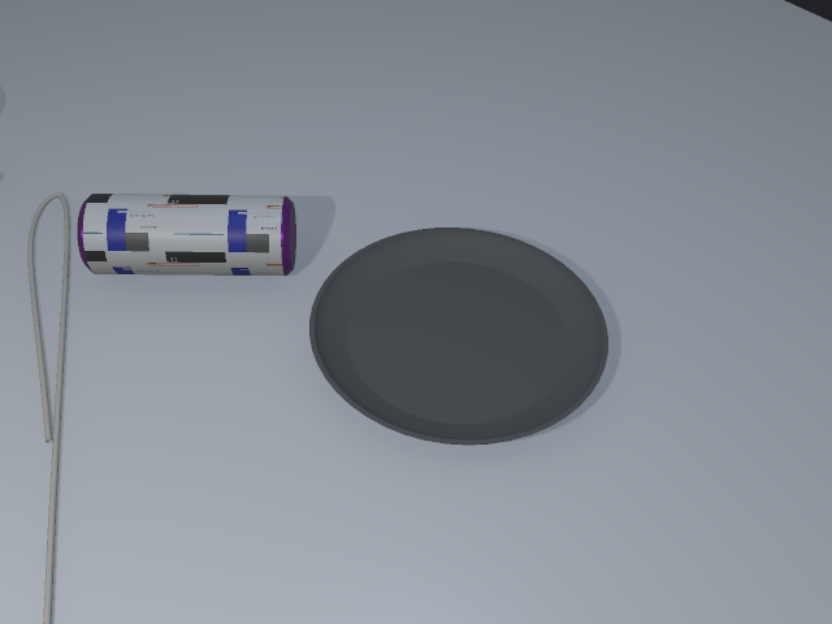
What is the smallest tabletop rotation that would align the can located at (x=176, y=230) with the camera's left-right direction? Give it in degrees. 1
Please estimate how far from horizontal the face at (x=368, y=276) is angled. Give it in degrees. 23
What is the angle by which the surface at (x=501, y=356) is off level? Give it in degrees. 0
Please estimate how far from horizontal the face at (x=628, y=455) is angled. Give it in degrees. 0
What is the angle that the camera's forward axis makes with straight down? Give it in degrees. 45
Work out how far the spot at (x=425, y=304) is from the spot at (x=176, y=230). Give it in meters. 0.17
